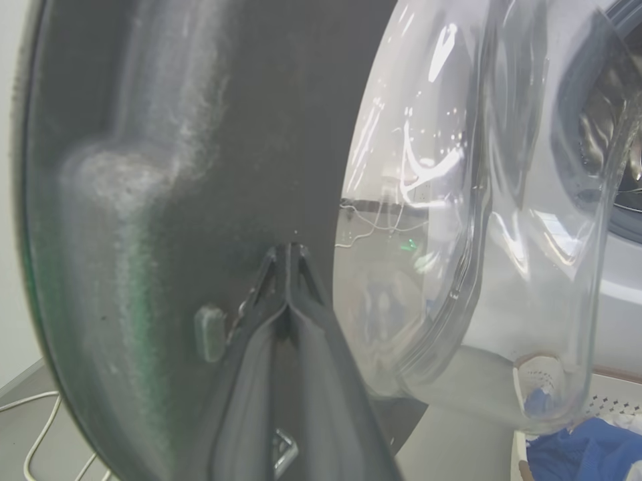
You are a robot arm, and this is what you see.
### which is deeper the spot at pixel [575, 451] or the spot at pixel [82, 454]
the spot at pixel [82, 454]

### Determine the additional camera distance of the spot at pixel [23, 353] over the spot at pixel [610, 357]. (Unit: cm)
roughly 15.2 centimeters

### Please tell me whether the spot at pixel [29, 453] or the spot at pixel [608, 394] is farther from the camera.
the spot at pixel [29, 453]

### Give me the range from the camera to the spot at pixel [612, 242]. (Unit: cm)
roughly 45.1 centimeters

